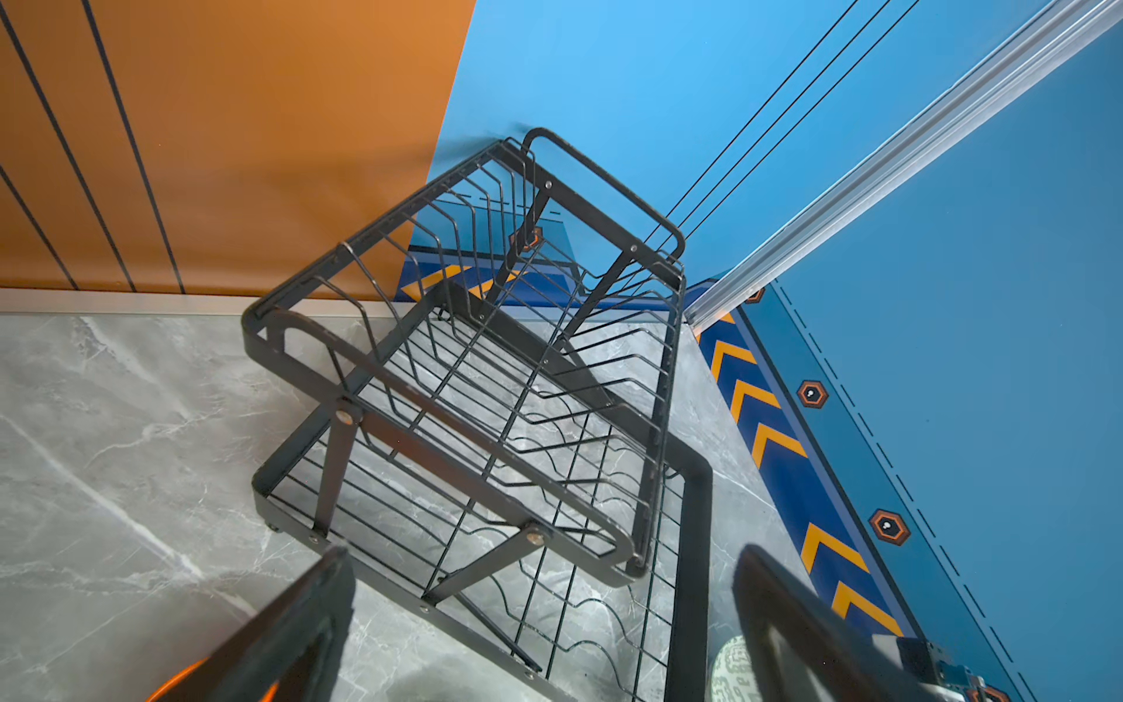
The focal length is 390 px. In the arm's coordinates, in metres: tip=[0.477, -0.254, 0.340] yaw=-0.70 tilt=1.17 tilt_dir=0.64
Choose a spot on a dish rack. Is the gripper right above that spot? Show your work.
Dish rack: at (512, 515)
Going straight down, the gripper lands at: (362, 631)
Offset right in the picture ≈ 0.023 m
Offset up in the picture ≈ 0.032 m
Picture right, in the arm's axes = (cos(yaw), sin(yaw)) = (cos(-0.70), sin(-0.70)) = (0.765, -0.644)
Picture up, in the arm's axes = (-sin(yaw), cos(yaw)) = (0.644, 0.765)
Move = offset right × picture right + offset up × picture up = 0.023 × (0.765, -0.644) + 0.032 × (0.644, 0.765) = (0.038, 0.010) m
New position = tip + move = (0.477, -0.254) + (0.038, 0.010) = (0.515, -0.244) m
Distance to move = √(0.038² + 0.010²) = 0.039 m
Lined up (within 0.02 m)? 0.039 ≥ 0.02, so no
